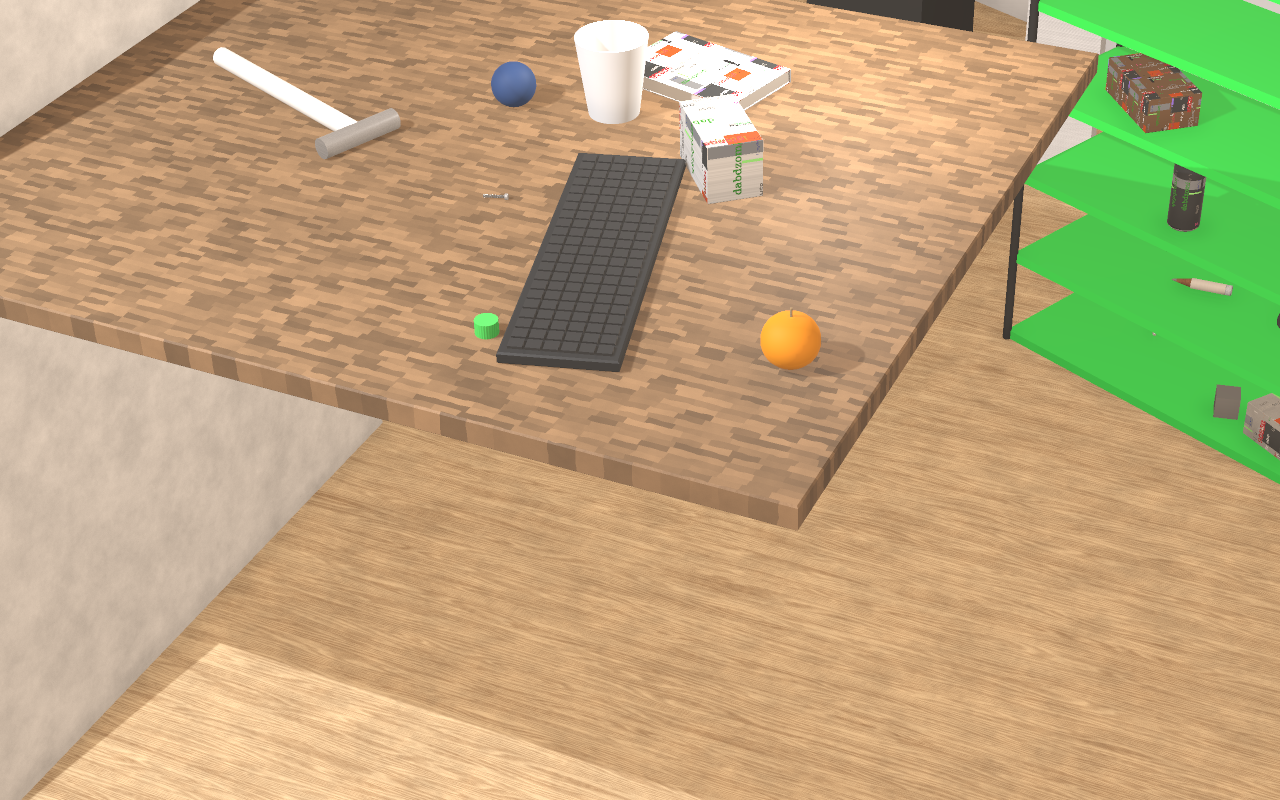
1. Can you estimate how long the cup is? Measure in metres.
About 0.13m.
2. How wide is the cup where the fingers would close on it? Measure in metres.
About 0.08m.
3. How distant is the cup located at <612, 68> from the cap located at <486, 326>? Measure in metres.
About 0.49m.
4. Which object has the greater depth, the cap or the ball?
The ball.
